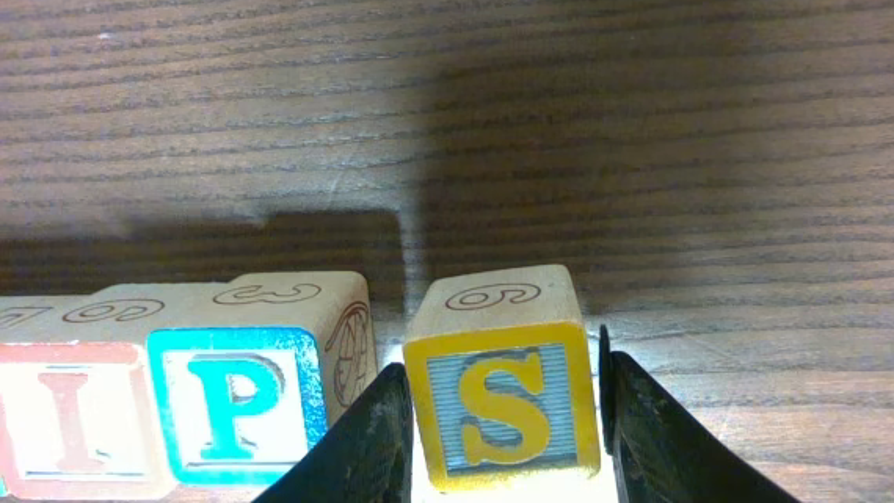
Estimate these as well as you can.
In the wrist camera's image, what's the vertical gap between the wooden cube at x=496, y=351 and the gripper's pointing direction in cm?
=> 1.8 centimeters up
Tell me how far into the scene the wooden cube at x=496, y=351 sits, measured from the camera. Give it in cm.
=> ~8.2 centimeters
